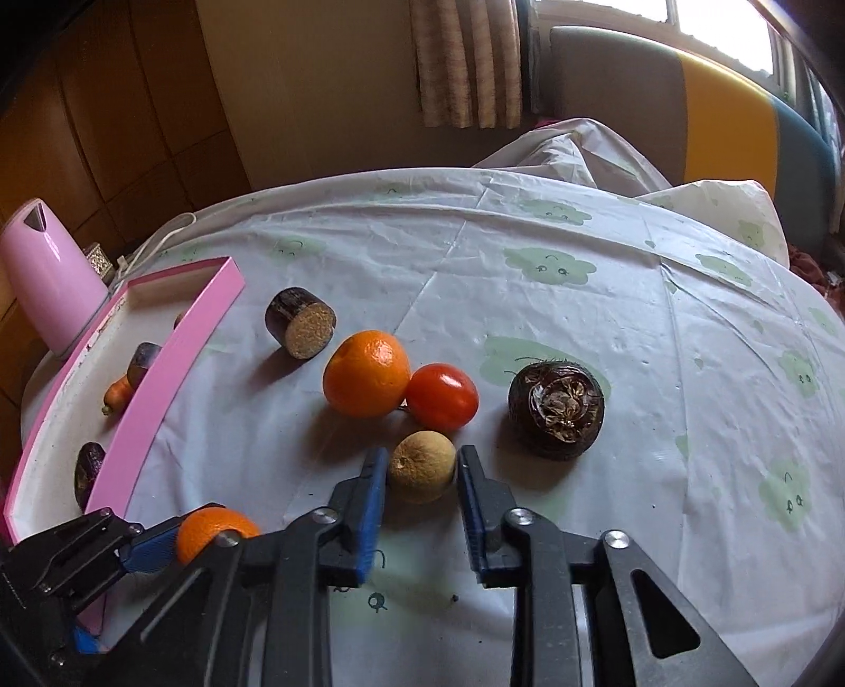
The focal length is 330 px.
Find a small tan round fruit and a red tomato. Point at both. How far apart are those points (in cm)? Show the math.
Small tan round fruit: pixel (421, 465), depth ≈ 10.9 cm
Red tomato: pixel (442, 397), depth ≈ 12.9 cm
Difference across the image ≈ 2.4 cm
Depth difference = 12.9 - 10.9 = 2.0 cm
Total distance = sqrt(difference across the image^2 + depth difference^2) = sqrt(2.4^2 + 2.0^2) = 3.1 cm
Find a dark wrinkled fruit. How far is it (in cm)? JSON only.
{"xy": [555, 409], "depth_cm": 11.6}
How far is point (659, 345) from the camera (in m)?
0.153
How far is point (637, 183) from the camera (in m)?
0.455
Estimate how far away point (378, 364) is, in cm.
12.9
